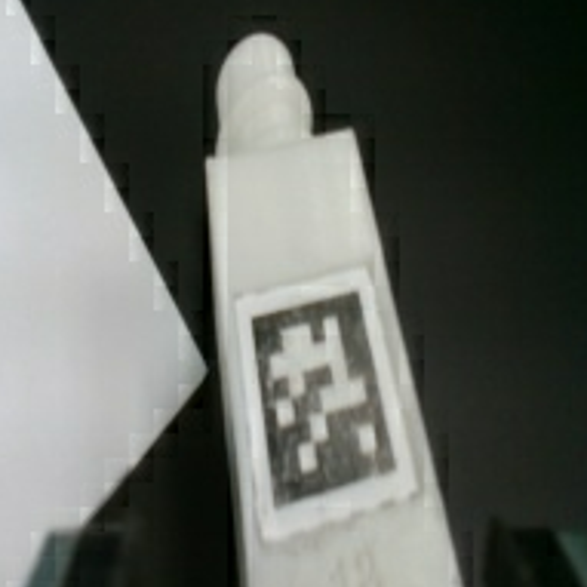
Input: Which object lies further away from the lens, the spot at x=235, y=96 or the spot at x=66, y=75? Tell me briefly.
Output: The spot at x=66, y=75, it's more distant.
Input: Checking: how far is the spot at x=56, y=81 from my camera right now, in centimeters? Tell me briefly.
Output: About 13.8 centimetres.
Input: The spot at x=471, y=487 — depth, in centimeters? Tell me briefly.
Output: Roughly 10.8 centimetres.
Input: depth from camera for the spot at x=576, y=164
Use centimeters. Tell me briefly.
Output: Close to 14.4 centimetres.
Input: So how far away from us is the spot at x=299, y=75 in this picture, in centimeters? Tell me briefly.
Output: 14.8 centimetres from the camera.
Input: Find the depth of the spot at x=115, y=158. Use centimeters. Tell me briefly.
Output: It's 13.1 centimetres away.
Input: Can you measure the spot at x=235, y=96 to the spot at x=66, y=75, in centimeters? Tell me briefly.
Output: About 6.1 centimetres.
